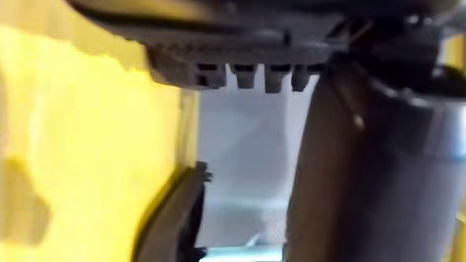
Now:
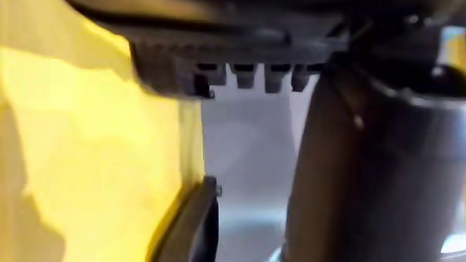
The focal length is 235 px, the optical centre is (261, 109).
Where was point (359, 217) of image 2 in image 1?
on the gripper
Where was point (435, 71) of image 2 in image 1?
on the gripper
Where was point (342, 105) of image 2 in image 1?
on the gripper
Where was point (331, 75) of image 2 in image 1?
on the gripper
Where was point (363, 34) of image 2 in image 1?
on the gripper
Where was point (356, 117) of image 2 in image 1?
on the gripper
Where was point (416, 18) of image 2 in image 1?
on the gripper
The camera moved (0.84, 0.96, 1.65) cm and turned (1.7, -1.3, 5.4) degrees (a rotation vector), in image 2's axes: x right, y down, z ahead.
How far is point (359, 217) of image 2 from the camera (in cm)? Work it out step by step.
In image 1: it moves with the camera, so can't triangulate
Depth by eye ~ 5.2 cm
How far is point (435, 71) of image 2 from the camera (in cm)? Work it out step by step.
In image 1: it moves with the camera, so can't triangulate
Depth by eye ~ 5.4 cm
